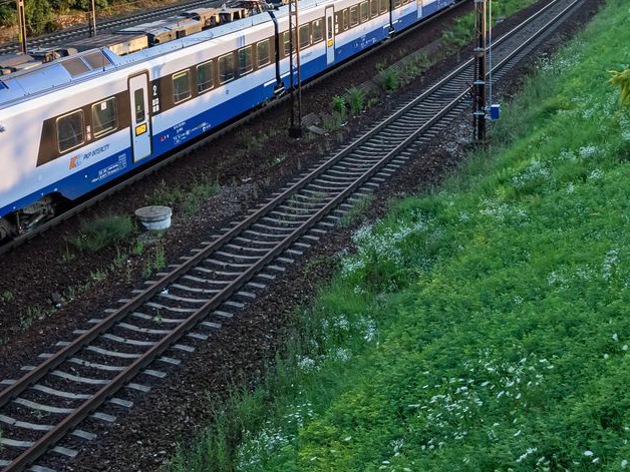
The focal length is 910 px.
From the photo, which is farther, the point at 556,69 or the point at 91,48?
the point at 556,69

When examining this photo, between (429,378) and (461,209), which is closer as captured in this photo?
(429,378)

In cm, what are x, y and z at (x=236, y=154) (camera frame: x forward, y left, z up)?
(2212, 193, 198)

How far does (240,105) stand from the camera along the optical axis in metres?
23.5

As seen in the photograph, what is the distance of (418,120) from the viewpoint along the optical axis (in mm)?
24925

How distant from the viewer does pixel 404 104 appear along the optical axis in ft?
88.3

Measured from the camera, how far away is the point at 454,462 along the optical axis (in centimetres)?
845

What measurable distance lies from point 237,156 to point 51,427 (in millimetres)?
12461

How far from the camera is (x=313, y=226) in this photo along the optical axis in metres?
17.0

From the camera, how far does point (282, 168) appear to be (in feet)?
69.0

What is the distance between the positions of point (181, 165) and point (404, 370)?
11789 mm

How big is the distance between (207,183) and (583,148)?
7.48 meters

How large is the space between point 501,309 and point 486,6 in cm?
1381

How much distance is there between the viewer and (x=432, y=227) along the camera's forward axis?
51.6 ft

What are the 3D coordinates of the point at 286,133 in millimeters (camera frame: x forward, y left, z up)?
(24091, 779, 2705)

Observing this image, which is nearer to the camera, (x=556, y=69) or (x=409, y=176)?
(x=409, y=176)

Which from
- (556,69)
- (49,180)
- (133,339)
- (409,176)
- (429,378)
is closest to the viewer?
(429,378)

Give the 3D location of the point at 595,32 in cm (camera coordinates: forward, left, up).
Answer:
(3457, -995, 745)

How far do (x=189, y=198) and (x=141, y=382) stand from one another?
771 cm

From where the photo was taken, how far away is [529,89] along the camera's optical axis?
2741cm

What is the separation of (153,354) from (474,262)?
464cm

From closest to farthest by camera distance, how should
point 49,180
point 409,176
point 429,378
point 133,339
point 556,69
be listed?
1. point 429,378
2. point 133,339
3. point 49,180
4. point 409,176
5. point 556,69

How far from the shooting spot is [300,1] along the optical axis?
2730 cm
